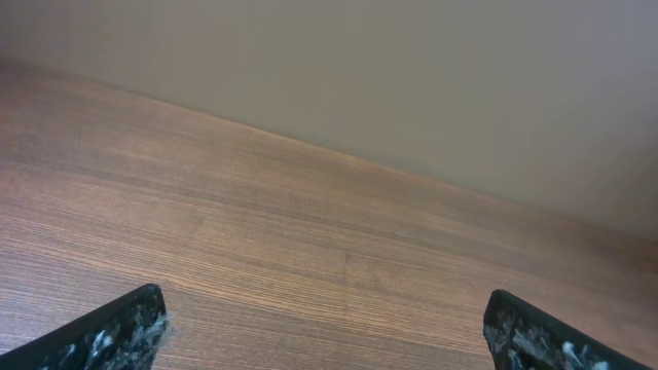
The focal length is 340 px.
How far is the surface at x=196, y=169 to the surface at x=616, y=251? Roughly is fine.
I get 0.78 meters.
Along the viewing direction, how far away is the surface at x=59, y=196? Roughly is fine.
Looks like 0.33 meters.
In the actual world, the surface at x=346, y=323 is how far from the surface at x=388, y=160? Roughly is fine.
It comes to 0.40 meters.
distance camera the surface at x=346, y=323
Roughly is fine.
0.31 meters.
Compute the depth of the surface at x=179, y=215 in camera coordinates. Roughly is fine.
Roughly 0.36 meters from the viewpoint.
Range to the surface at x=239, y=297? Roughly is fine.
It's roughly 0.29 meters from the lens.
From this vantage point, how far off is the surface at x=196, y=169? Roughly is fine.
0.44 meters, roughly.
